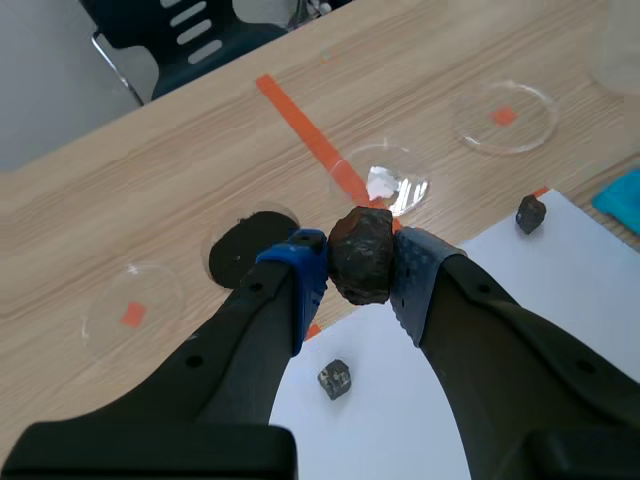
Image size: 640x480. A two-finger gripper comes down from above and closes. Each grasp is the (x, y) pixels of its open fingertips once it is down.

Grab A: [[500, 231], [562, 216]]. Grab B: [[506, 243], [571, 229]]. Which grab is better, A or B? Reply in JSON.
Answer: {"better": "A", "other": "slips"}

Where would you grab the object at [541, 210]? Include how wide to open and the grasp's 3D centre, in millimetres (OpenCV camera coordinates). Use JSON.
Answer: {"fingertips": [[501, 211], [556, 228]], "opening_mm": 40, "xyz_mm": [157, -21, 299]}

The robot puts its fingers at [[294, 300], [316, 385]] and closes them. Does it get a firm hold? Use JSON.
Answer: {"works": false, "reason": "finger_hits_object"}

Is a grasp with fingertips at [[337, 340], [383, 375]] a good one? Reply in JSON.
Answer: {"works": false, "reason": "misses"}

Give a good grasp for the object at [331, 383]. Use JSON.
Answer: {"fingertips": [[317, 362], [360, 402]]}

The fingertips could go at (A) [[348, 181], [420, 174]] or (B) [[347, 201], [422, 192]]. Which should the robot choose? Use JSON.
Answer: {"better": "A", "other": "slips"}

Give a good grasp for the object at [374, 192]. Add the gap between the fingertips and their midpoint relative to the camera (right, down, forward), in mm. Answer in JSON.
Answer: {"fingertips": [[353, 214], [407, 159]], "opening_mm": 76, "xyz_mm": [50, -54, 346]}

